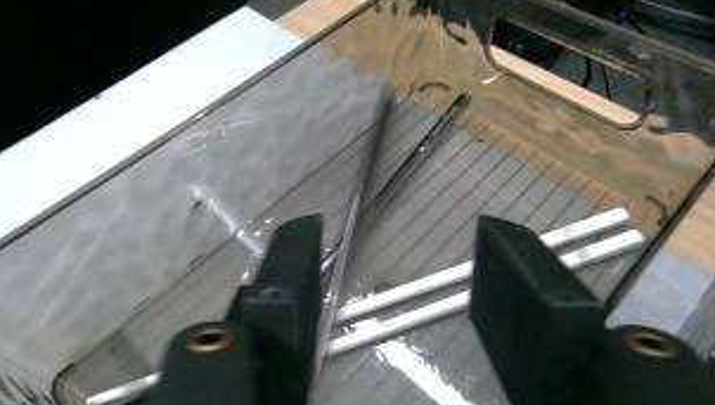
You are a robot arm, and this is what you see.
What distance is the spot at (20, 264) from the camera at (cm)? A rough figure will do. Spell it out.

Seventeen centimetres.

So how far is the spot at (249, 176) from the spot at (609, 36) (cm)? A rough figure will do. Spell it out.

Seventeen centimetres.

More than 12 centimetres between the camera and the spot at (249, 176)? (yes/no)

Yes.

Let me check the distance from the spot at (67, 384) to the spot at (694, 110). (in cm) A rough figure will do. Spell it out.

Twenty-eight centimetres.

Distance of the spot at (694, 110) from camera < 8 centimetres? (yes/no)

No.

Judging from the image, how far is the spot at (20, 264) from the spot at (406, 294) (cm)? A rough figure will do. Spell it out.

Fifteen centimetres.

